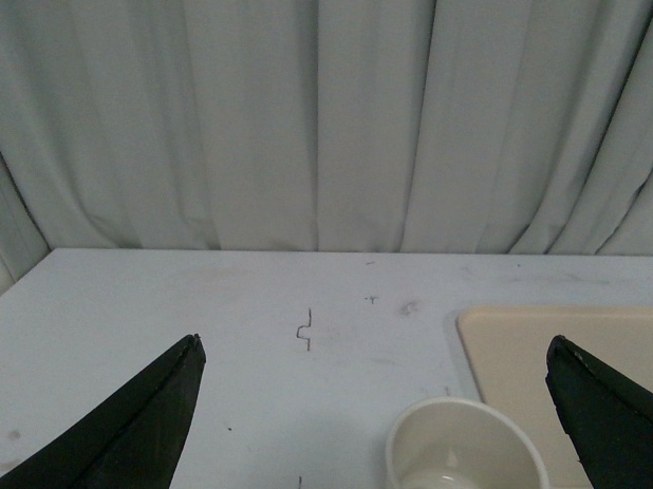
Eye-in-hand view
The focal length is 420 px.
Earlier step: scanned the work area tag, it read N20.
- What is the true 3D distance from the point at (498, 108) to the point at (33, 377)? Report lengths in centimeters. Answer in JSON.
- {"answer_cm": 57.2}
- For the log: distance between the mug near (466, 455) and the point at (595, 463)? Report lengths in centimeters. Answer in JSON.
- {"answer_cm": 26.7}
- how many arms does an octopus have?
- eight arms
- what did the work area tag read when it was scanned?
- The work area tag read N20.
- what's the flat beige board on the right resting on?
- on the white table
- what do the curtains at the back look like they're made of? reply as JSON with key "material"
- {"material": "fabric"}
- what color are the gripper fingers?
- The gripper fingers are black.
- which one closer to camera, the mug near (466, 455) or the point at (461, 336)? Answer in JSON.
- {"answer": "mug near (466, 455)"}
